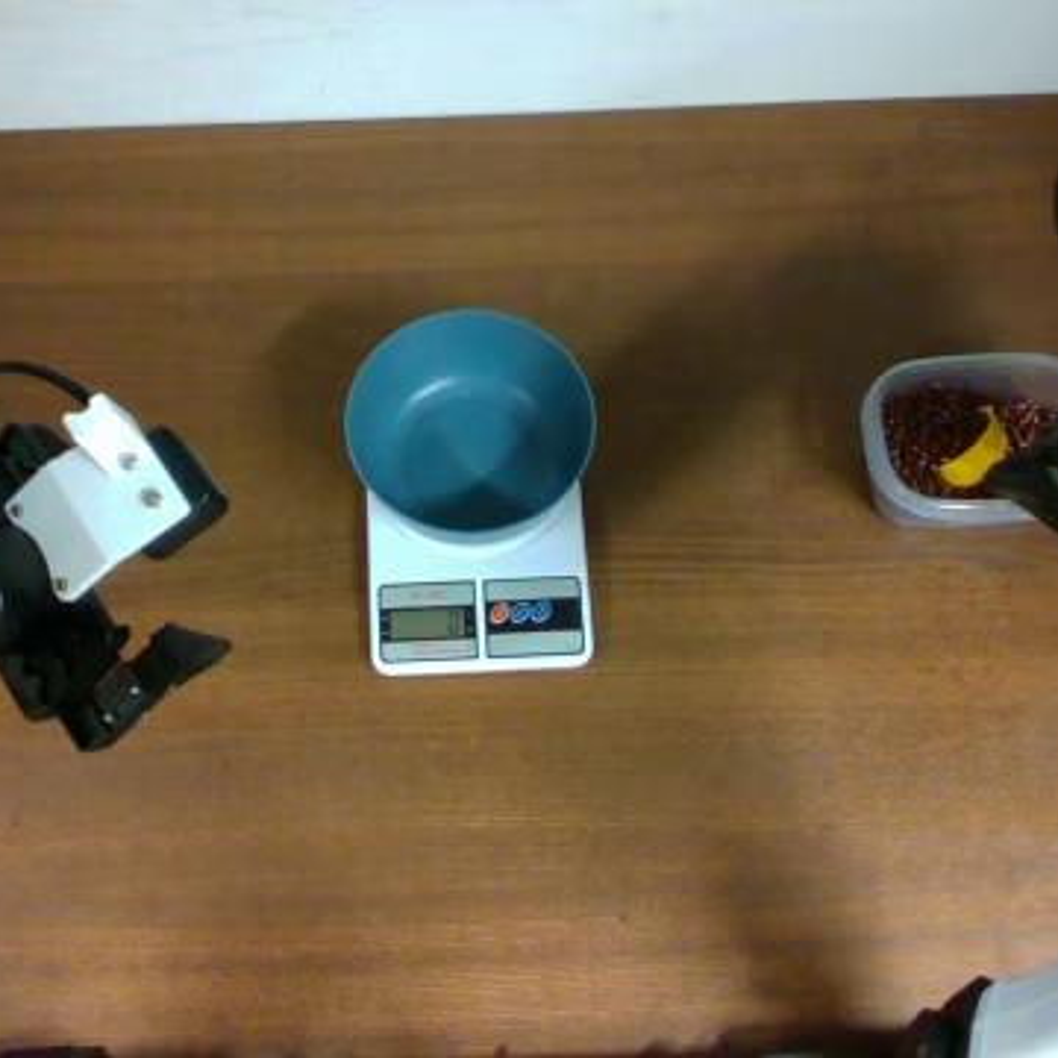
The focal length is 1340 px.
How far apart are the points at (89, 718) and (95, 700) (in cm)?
0.9
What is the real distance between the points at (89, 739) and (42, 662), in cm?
4.1
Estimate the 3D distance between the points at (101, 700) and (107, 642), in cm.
4.3
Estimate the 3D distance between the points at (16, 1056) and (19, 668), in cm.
24.6
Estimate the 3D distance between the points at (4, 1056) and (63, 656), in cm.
26.6
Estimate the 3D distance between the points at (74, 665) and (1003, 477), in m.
0.596
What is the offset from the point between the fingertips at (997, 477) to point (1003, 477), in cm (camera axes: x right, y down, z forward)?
-0.3, 0.1, -1.7
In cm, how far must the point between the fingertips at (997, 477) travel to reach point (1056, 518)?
7.4
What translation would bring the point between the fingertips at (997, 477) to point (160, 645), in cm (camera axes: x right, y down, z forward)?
-47.9, 8.3, -30.2
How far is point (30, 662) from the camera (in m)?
0.572
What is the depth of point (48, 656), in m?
0.566
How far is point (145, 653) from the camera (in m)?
0.574
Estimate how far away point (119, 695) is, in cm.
57.4
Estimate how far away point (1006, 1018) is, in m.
0.652
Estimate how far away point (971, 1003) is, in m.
0.697
